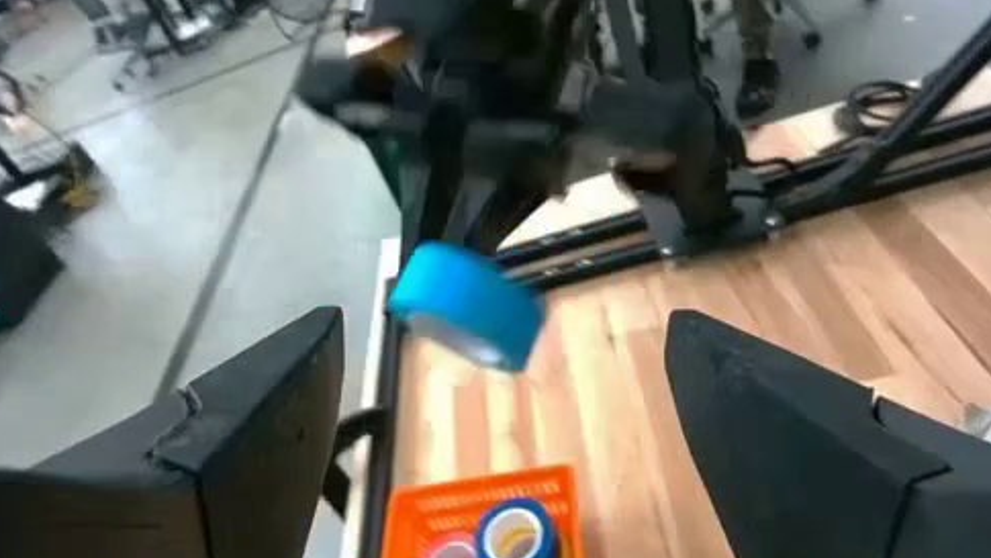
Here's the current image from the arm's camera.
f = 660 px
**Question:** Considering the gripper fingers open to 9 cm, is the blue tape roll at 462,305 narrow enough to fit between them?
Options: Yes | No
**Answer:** Yes

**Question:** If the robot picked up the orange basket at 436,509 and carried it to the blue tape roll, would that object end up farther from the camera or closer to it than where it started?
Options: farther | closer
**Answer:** closer

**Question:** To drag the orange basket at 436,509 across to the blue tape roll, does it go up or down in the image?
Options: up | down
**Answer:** up

